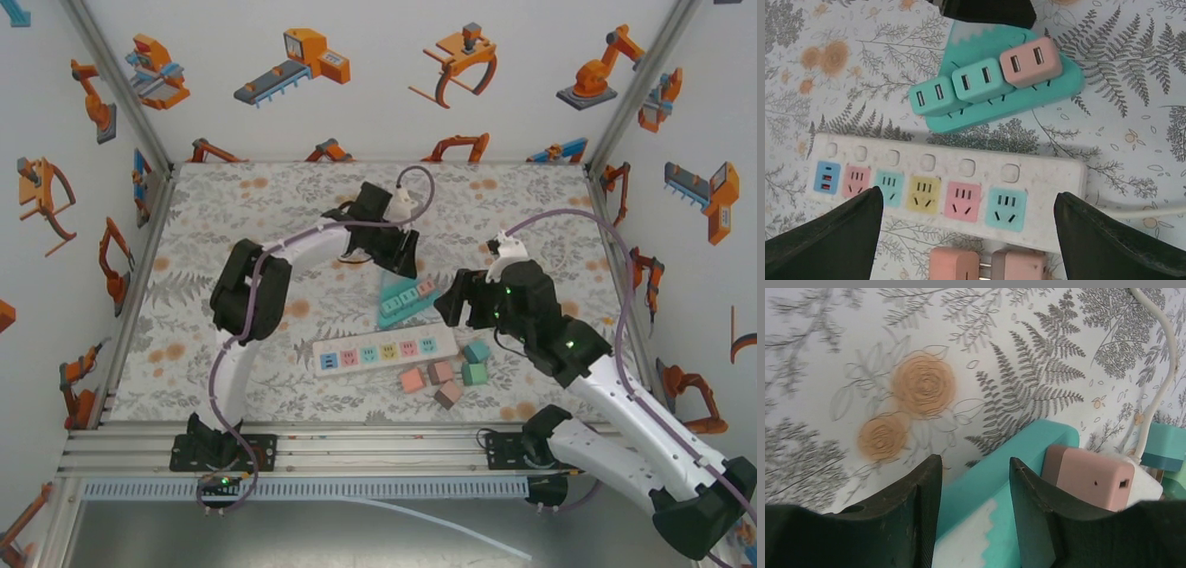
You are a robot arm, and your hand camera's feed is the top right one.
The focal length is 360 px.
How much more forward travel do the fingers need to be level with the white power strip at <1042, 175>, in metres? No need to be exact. 0.10 m
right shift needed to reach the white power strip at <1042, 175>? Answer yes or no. yes
